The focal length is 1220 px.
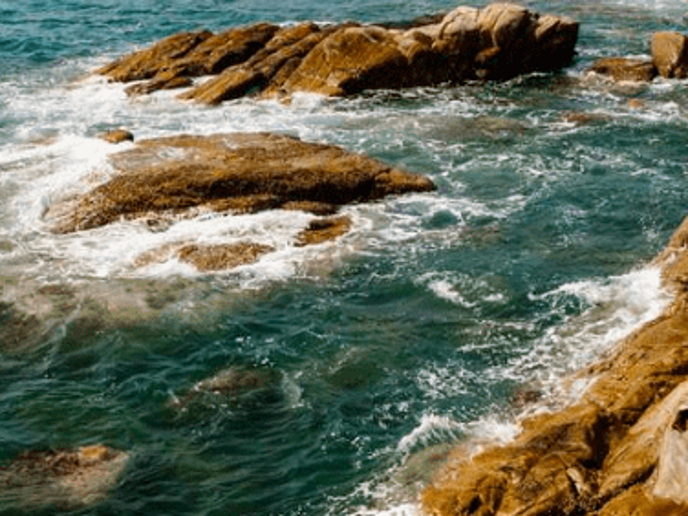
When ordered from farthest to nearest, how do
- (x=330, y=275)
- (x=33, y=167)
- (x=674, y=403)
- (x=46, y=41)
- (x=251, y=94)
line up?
(x=46, y=41), (x=251, y=94), (x=33, y=167), (x=330, y=275), (x=674, y=403)

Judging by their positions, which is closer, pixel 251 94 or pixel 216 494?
pixel 216 494

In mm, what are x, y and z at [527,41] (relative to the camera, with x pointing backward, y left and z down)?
(-31456, -4726, -5581)

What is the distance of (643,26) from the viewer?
3818 centimetres

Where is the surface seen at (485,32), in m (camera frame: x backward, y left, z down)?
(-31.11, -3.61, -5.76)

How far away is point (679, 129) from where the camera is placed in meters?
27.2

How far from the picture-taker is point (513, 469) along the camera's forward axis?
13.0m

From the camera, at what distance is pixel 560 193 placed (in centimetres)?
2354

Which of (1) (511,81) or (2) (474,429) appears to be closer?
(2) (474,429)

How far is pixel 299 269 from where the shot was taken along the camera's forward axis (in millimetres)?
20134

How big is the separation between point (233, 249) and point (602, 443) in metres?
8.87

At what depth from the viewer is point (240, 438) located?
15483 millimetres

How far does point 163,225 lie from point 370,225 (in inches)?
146

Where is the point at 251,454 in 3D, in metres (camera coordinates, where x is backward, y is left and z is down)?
(-15.11, 1.15, 2.43)

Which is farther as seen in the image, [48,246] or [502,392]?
[48,246]

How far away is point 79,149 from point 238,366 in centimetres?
1091

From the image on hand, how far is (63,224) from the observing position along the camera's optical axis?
21926mm

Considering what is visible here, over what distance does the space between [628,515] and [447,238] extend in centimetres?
1017

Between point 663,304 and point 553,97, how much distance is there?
42.3 feet

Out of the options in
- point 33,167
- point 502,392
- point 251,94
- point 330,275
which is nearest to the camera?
point 502,392

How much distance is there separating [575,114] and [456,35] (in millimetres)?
4338

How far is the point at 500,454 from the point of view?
13.4m

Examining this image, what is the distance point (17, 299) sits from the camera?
19230mm
